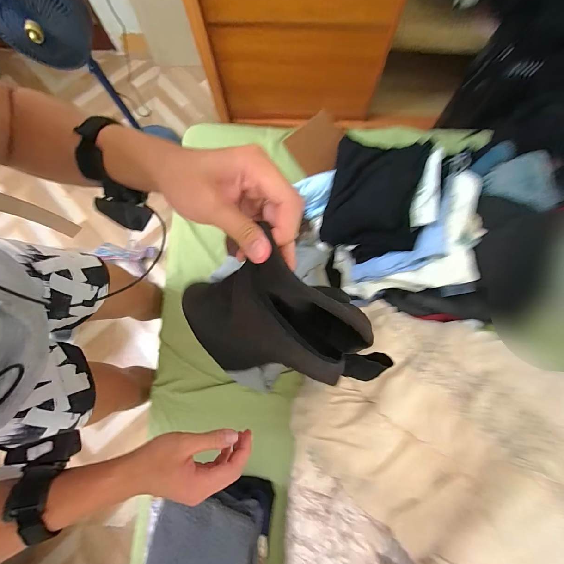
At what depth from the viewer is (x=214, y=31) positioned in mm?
988

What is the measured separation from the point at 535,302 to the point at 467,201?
29.2cm

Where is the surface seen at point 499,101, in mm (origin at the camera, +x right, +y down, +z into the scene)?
(747, -617, 976)

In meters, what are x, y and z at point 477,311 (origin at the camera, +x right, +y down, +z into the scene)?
(0.514, 0.079, 0.740)

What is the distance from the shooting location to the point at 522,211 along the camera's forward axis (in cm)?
71.6

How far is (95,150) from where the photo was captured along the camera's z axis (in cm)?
27.9

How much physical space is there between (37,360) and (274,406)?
56.6cm

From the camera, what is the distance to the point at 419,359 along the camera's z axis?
0.629 m

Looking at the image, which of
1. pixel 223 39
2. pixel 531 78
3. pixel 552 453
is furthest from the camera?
pixel 223 39

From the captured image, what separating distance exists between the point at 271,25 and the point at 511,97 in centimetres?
83.1

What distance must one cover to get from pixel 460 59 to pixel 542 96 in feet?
1.231

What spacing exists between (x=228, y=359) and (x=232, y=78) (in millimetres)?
1160

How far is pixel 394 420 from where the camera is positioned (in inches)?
23.61

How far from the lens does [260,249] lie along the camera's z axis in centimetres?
22.5

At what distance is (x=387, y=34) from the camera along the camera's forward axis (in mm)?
943

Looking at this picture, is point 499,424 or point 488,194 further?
point 488,194

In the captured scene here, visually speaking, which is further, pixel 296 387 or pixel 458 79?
pixel 458 79

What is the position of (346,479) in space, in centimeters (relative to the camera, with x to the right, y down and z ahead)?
(15.2, 46.3, 66.0)

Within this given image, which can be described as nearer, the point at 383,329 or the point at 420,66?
the point at 383,329

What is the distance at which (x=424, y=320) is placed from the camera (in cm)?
73.9

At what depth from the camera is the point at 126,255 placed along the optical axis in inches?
55.37

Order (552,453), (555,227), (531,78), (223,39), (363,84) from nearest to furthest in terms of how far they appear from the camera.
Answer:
1. (552,453)
2. (555,227)
3. (531,78)
4. (223,39)
5. (363,84)

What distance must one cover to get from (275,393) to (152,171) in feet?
2.378
